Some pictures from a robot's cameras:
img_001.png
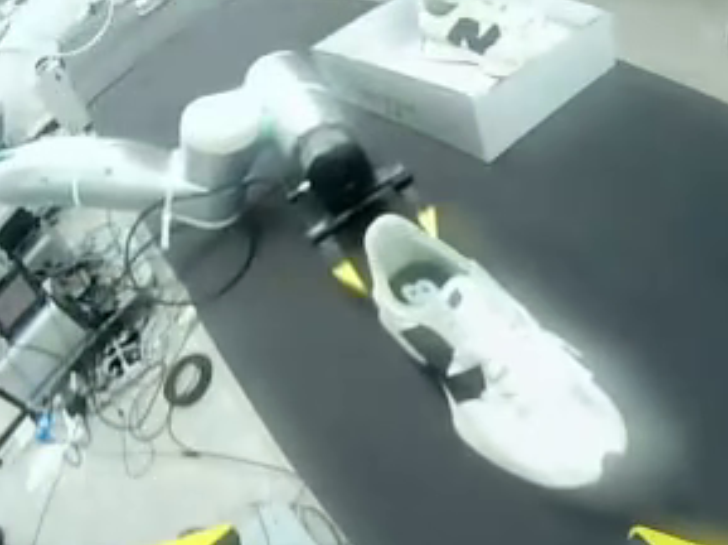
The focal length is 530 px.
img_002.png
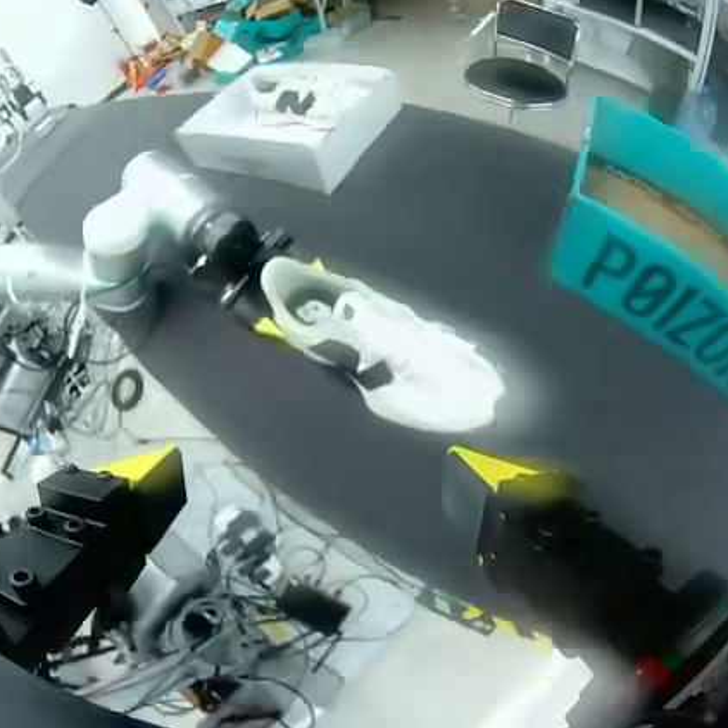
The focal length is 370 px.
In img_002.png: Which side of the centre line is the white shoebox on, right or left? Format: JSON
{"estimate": "left"}
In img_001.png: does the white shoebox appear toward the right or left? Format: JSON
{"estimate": "right"}
